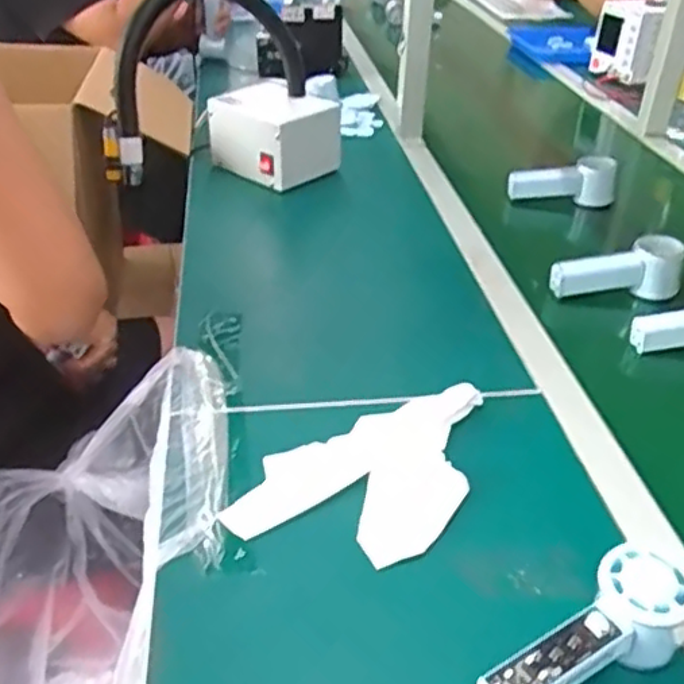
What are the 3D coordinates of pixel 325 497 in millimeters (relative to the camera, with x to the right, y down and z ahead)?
(-13, 123, 602)

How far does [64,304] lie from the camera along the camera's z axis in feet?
2.313

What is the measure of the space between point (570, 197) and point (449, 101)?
150.2 centimetres

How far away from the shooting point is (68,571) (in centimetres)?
81.5

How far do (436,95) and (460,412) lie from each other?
2.002 meters

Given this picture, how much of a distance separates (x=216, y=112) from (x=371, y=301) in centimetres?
41.4

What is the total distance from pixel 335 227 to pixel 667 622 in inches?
29.30

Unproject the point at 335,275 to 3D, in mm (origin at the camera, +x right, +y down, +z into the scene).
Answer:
(-9, -88, 1007)

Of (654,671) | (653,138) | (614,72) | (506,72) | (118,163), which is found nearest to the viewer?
(654,671)

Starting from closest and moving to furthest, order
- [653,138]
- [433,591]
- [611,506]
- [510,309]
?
[433,591], [611,506], [510,309], [653,138]

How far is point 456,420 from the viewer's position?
26.71 inches

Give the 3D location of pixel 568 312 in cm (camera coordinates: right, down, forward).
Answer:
(26.6, -3.5, 89.0)

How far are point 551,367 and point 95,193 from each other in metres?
0.799

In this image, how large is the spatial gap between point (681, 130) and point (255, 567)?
3.942ft

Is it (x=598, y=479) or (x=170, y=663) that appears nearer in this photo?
(x=170, y=663)

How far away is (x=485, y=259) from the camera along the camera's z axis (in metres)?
0.936

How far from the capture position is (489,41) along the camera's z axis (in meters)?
2.370

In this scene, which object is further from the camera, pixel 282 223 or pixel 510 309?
pixel 282 223

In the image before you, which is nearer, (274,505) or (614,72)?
(274,505)

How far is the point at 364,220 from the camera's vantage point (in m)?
1.132

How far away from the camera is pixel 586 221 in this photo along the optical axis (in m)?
1.116

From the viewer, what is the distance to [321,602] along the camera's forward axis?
534 millimetres

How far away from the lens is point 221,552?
1.831ft
